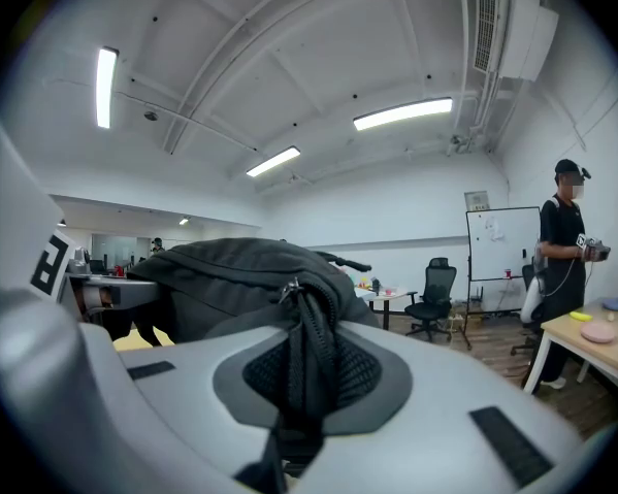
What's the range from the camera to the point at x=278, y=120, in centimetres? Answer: 215.3 centimetres
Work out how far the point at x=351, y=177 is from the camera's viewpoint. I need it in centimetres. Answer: 315.7 centimetres
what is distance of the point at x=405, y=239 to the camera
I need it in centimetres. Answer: 260.5 centimetres
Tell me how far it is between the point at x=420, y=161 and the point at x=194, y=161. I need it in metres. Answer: 4.840 metres
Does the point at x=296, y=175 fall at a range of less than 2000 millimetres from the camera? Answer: Nope
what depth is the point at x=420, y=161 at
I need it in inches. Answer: 92.1 inches
